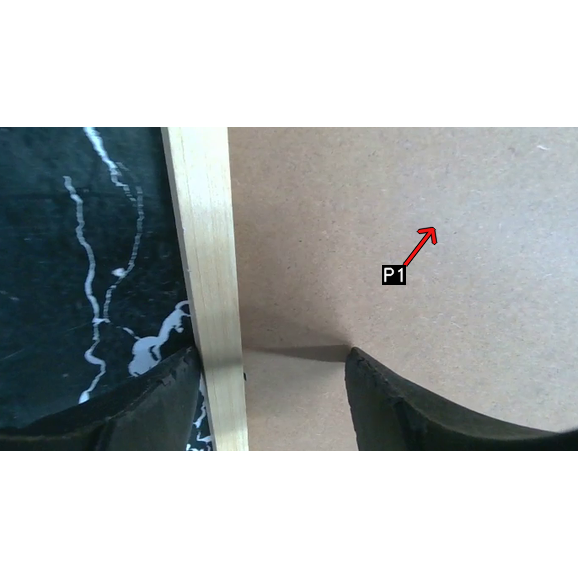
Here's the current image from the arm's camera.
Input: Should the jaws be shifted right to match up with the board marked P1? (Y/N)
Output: Y
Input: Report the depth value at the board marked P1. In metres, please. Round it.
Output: ~0.14m
